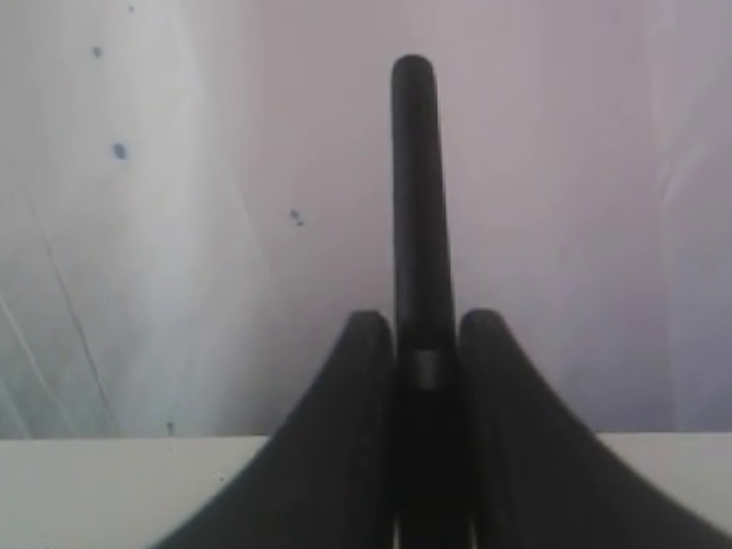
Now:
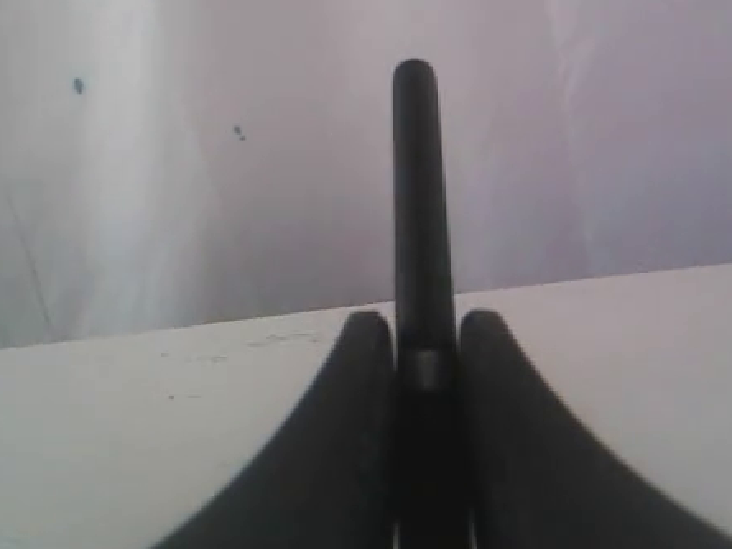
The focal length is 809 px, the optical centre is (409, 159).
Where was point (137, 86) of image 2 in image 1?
[183, 157]
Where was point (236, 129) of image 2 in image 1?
[293, 213]
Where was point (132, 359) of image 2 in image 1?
[183, 482]
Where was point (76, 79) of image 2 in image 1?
[117, 144]
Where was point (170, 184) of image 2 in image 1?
[220, 258]
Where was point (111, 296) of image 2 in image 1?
[158, 357]
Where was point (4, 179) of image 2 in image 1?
[42, 237]
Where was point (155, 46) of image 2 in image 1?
[203, 118]
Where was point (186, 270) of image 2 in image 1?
[237, 341]
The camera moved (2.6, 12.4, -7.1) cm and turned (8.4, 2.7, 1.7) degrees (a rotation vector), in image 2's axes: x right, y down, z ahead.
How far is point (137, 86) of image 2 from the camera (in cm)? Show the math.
In image 1: (183, 157)
Lens distortion: small
Corrected for the turn = (183, 157) rotated by (-8.4, -2.7, -1.7) degrees = (140, 285)
Shift in y = 285 - 86 = 199 px
Pixels from centre = 285 - 159 = 126 px
Depth = (focal length * move down - pixels from centre * move ahead) / shift = (809 * 12.4 - 126 * (-7.1)) / 199 = (10031.6 - (-894.6)) / 199 = 10926.2 / 199 = 54.9 cm
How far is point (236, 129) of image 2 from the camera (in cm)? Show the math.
In image 1: (293, 213)
Lens distortion: small
Corrected for the turn = (293, 213) rotated by (-8.4, -2.7, -1.7) degrees = (254, 339)
Shift in y = 339 - 129 = 210 px
Pixels from centre = 339 - 159 = 180 px
Depth = (focal length * move down - pixels from centre * move ahead) / shift = (809 * 12.4 - 180 * (-7.1)) / 210 = (10031.6 - (-1278)) / 210 = 11309.6 / 210 = 53.9 cm
